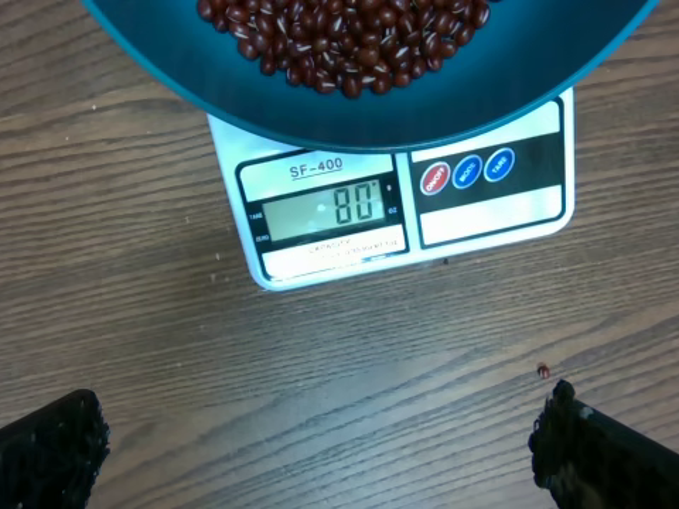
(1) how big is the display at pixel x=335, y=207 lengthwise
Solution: 52 millimeters
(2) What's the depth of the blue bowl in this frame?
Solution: 139 millimeters
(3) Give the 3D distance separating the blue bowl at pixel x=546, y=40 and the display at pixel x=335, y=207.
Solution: 101 millimeters
